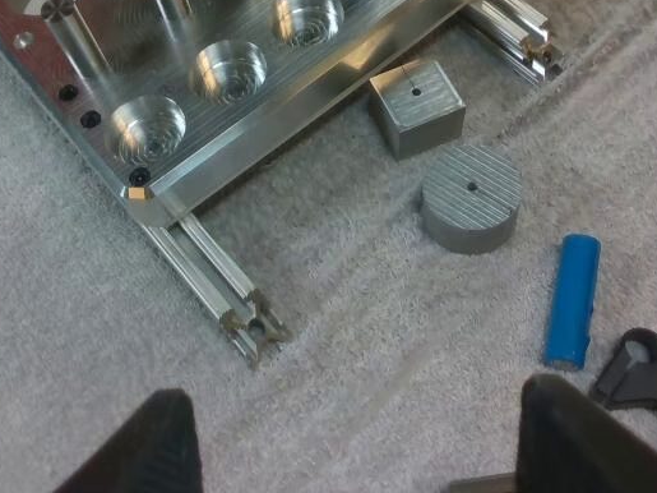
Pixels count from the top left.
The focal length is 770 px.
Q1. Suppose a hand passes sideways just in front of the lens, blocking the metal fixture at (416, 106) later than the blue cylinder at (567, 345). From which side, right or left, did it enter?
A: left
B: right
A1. B

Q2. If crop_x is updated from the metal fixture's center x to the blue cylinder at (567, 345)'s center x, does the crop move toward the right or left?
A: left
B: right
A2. B

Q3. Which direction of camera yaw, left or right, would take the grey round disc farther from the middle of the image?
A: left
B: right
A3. A

